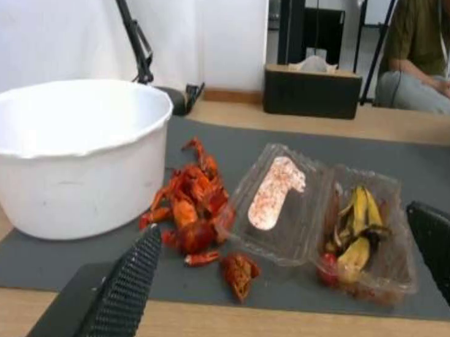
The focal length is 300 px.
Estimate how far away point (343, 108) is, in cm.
72.0
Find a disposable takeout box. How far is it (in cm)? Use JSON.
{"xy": [292, 243], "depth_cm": 32.7}
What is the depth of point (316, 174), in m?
0.43
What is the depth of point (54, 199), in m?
0.30
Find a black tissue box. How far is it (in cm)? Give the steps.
Position in the image: (294, 93)
Opposite edges: (265, 88), (358, 96)
Span in the image = sqrt((358 - 265)**2 + (96 - 88)**2) = 93 px
Real span ~ 22.4 cm
Distance = focal length * real span / span in the image = 300 * 22.4 / 93 = 72.3 cm
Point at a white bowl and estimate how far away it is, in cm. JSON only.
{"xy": [70, 151], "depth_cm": 28.2}
